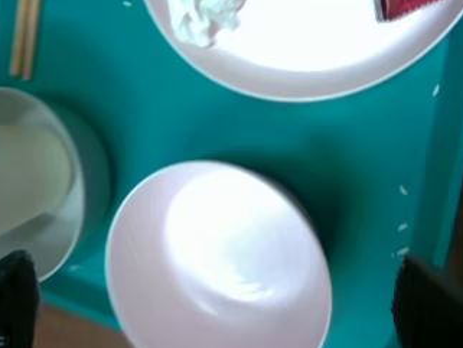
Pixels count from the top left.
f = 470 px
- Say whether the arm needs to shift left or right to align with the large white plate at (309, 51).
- Should be right.
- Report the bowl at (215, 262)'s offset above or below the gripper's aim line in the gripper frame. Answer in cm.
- The gripper should go 12.5 cm down.
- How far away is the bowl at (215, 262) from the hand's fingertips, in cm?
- I estimate 18.7 cm.
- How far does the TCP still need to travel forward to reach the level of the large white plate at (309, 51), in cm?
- Approx. 17.0 cm.
